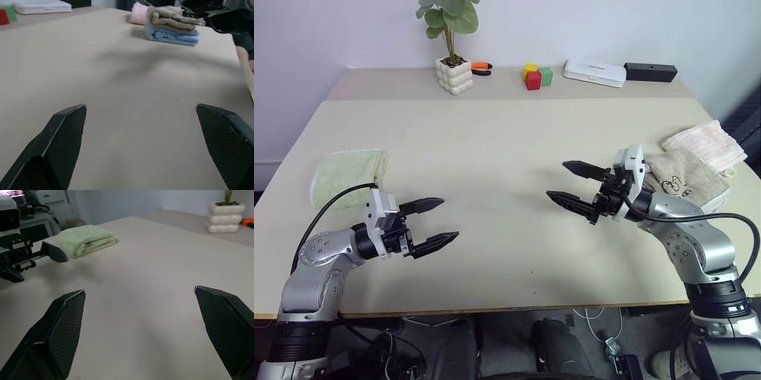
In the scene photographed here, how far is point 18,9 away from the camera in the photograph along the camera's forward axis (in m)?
0.55

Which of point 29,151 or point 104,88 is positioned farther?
point 104,88

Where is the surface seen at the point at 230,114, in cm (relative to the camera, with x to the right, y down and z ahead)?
(4.9, 0.9, 7.3)

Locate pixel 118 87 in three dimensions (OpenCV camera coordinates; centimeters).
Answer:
(-1.4, -1.2, 24.3)

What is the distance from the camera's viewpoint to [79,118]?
8.9 centimetres

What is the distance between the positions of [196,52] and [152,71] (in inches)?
7.64

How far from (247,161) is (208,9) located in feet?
0.99

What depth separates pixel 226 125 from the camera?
0.07 metres

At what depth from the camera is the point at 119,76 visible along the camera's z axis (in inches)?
10.71

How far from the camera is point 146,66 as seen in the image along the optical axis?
1.023 feet

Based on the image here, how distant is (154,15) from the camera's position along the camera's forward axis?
42.7 cm

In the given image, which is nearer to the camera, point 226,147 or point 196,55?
point 226,147

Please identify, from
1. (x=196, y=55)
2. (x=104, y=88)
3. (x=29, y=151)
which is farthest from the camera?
(x=196, y=55)

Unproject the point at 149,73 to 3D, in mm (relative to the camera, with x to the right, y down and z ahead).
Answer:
(41, -42, 292)

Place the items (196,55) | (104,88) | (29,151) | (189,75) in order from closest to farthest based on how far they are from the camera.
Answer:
(29,151) < (104,88) < (189,75) < (196,55)

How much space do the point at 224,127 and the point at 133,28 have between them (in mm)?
546

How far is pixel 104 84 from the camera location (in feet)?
0.81

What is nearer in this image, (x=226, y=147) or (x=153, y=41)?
(x=226, y=147)

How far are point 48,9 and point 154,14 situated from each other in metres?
0.43

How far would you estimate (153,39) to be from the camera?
457mm

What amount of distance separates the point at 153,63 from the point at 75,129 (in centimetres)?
27.6

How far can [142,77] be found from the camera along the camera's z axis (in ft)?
0.91

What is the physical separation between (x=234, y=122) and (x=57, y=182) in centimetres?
7.9
